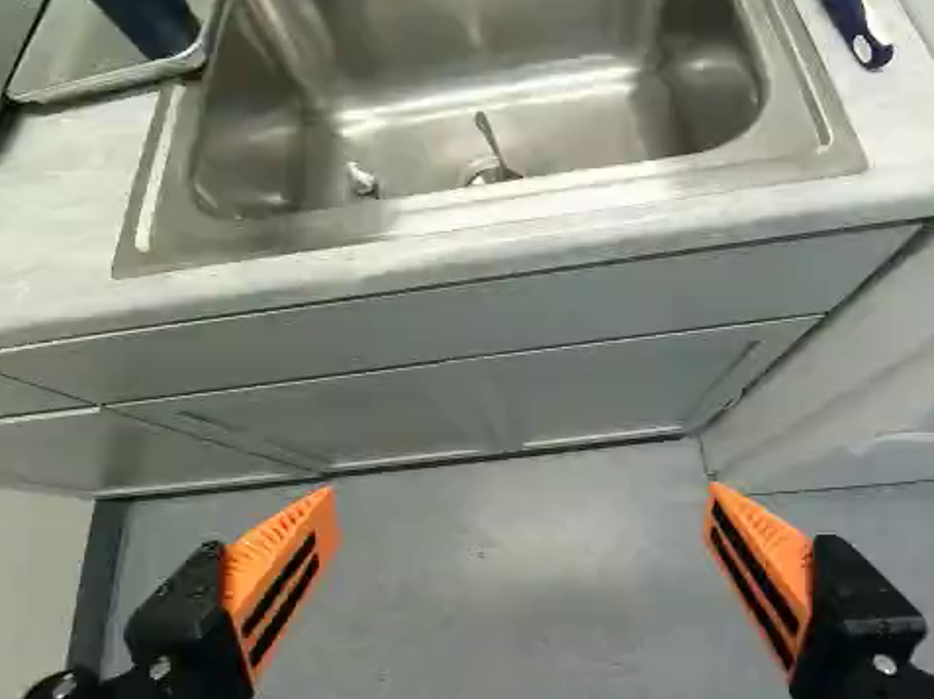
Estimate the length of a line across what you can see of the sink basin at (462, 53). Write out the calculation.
Actual span ≈ 61.3 cm
Opposite edges: (165, 94), (792, 9)
Span in the image = √((792 - 165)² + (94 - 9)²) = 633 px
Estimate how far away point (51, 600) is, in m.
1.009
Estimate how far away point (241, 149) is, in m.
0.505
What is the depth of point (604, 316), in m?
0.500
